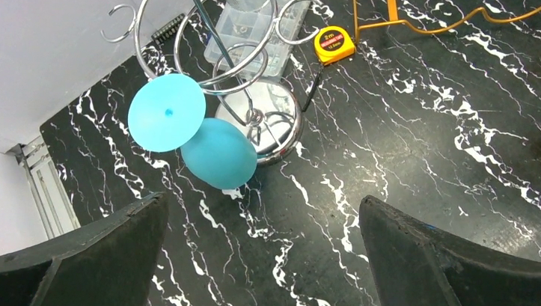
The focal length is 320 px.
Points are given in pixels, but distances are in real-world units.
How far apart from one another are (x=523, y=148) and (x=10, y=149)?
90.3cm

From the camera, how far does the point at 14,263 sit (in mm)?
69

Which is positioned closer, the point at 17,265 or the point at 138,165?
the point at 17,265

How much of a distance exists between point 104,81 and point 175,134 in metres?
0.445

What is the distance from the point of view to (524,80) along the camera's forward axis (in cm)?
46.6

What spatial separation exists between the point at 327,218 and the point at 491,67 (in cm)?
33.1

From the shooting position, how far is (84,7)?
1.703 ft

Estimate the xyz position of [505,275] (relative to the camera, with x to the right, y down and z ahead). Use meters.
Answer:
(0.044, 0.023, 0.059)

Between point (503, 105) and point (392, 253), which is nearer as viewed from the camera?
point (392, 253)

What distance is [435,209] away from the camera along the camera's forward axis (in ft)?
1.450

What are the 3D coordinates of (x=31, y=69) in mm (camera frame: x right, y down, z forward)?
(-410, -142, 548)

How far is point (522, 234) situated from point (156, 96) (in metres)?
0.471

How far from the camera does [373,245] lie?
0.132 m

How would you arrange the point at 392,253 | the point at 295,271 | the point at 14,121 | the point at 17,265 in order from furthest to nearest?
1. the point at 14,121
2. the point at 295,271
3. the point at 392,253
4. the point at 17,265

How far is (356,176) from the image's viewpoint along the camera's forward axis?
47.8cm

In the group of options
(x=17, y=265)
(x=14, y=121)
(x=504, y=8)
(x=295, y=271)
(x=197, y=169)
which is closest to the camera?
(x=17, y=265)

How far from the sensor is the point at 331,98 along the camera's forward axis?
0.521 m

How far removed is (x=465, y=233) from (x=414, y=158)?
0.119 metres

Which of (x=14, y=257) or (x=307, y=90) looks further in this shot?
(x=307, y=90)

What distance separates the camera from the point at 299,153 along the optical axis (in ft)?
1.661

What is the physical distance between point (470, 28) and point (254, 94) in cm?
35.0

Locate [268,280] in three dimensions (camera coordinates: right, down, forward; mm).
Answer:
(-3, 184, 462)

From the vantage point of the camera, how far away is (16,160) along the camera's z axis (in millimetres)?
664
